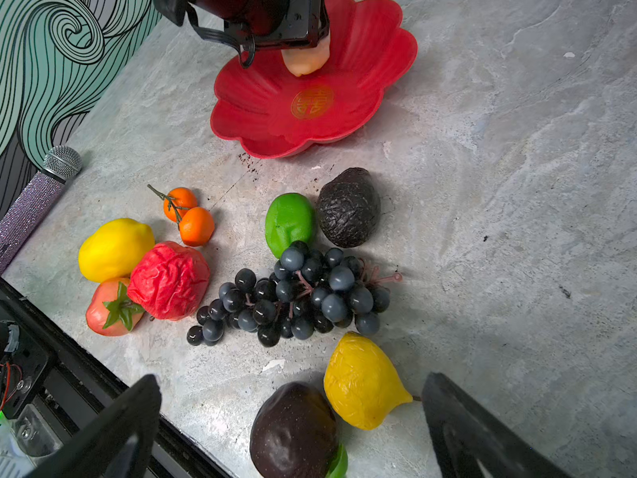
To open up the sideways distance to the lemon, should the arm shift left or right as seen by the wrist camera?
left
If the photo were read like a map with north at the top, which of the lemon or the grapes at pixel (295,298) would be further north?
the grapes
